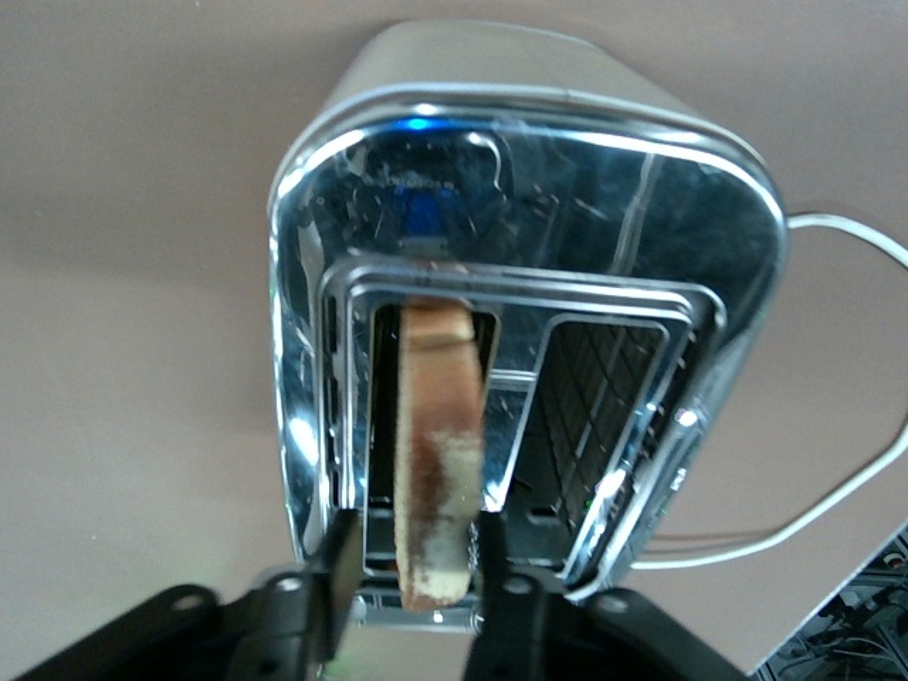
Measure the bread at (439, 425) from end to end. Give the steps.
Actual span ≈ 9.2 cm
Opposite edges: (432, 609), (445, 303)
Span in the image = √((445 - 432)² + (609 - 303)²) = 306 px
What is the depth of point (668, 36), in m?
0.281
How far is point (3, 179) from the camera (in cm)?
30.9
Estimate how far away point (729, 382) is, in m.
0.186
